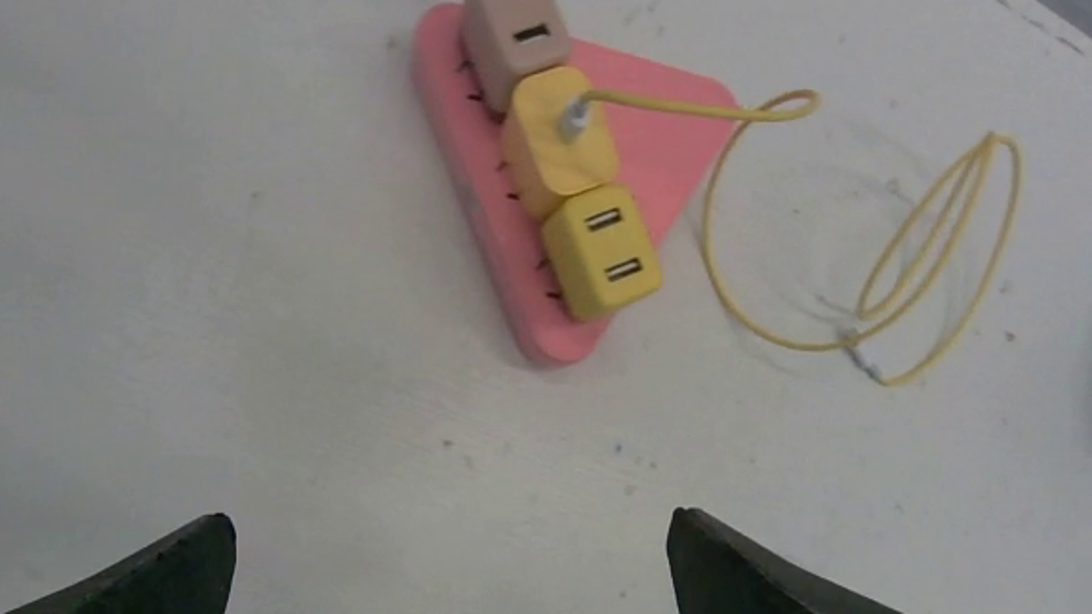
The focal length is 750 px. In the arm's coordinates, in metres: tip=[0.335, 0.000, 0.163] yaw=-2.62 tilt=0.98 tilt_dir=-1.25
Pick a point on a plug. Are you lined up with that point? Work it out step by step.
Plug: at (513, 31)
Going straight down, the gripper lands at: (360, 504)
Offset right in the image ≈ 0.038 m
Offset up in the image ≈ 0.159 m
Image right, in the arm's axes = (cos(yaw), sin(yaw)) = (cos(-2.62), sin(-2.62)) = (-0.867, -0.498)
Image up, in the arm's axes = (-sin(yaw), cos(yaw)) = (0.498, -0.867)
Move = offset right × image right + offset up × image up = 0.038 × (-0.867, -0.498) + 0.159 × (0.498, -0.867) = (0.046, -0.157) m
Goal = tip + move = (0.335, 0.000) + (0.046, -0.157) = (0.381, -0.157) m
Length of the move = √(0.046² + (-0.157)²) = 0.164 m
Lined up (within 0.02 m)? 0.164 ≥ 0.02, so no
